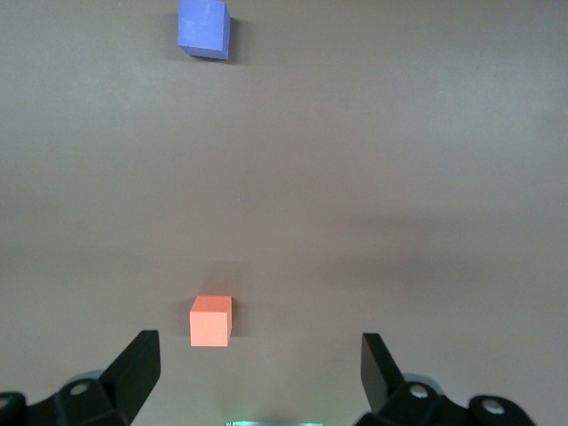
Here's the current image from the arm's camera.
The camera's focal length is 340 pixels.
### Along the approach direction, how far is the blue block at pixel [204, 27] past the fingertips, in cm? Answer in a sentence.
Only counting the approach direction, the blue block at pixel [204, 27] is forward of the fingertip plane by 32.2cm.

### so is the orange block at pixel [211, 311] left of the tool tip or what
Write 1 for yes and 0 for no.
1

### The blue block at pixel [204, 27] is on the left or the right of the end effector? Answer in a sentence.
To center on the blue block at pixel [204, 27], the arm must translate left.

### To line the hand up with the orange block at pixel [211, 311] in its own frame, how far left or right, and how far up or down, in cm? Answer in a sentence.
To line the gripper up with the orange block at pixel [211, 311] in its own frame, it should move 10.8cm to the left and 14.4cm down.

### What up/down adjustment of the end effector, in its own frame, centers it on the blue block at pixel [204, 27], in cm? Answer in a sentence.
The TCP, moving up or down in the gripper's own frame to center on the blue block at pixel [204, 27], needs to go 27.2cm up.

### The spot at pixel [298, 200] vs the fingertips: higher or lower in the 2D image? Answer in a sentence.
The spot at pixel [298, 200] is higher in the 2D image.

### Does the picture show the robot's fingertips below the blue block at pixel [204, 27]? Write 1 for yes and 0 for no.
1.

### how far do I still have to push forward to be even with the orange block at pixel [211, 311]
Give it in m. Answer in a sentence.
Measured along the approach axis, the fingertips are short of the orange block at pixel [211, 311] by 0.385m.

